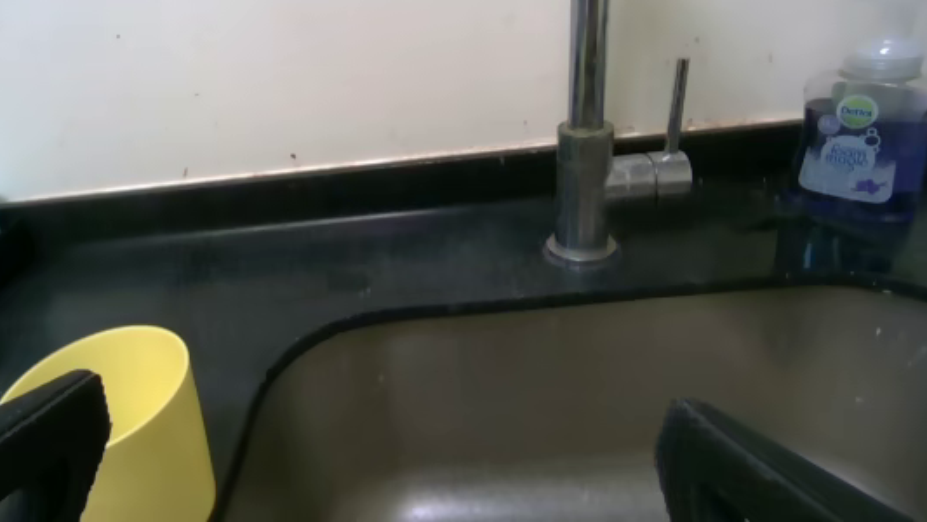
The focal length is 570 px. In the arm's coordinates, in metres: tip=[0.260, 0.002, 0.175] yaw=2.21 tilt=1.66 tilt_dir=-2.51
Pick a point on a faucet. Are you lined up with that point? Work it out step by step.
Faucet: at (585, 105)
Spot straight below the gripper: below the image
Error right in the image ≈ 0.101 m
Error up in the image ≈ 0.288 m
Image right, in the arm's axes = (cos(yaw), sin(yaw)) = (cos(2.21), sin(2.21)) = (-0.597, 0.803)
Image up, in the arm's axes = (-sin(yaw), cos(yaw)) = (-0.803, -0.597)
Move = error right × image right + error up × image up = 0.101 × (-0.597, 0.803) + 0.288 × (-0.803, -0.597) = (-0.292, -0.091) m
Goal = tip + move = (0.260, 0.002) + (-0.292, -0.091) = (-0.032, -0.089) m
Distance to move = √((-0.292)² + (-0.091)²) = 0.306 m
Lined up (within 0.02 m)? 0.306 ≥ 0.02, so no
